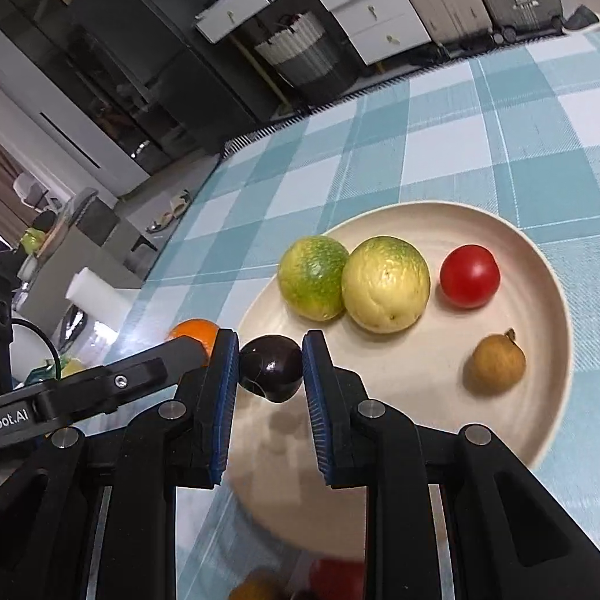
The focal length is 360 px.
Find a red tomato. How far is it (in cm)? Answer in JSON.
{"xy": [470, 275], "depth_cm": 15.6}
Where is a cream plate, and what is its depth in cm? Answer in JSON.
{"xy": [542, 260], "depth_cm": 13.1}
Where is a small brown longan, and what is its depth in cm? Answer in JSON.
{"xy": [493, 365], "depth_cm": 12.5}
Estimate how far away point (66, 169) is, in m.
3.063
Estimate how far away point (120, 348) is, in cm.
41.4
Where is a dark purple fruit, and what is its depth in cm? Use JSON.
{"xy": [273, 367], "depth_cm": 12.3}
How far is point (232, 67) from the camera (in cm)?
197.7
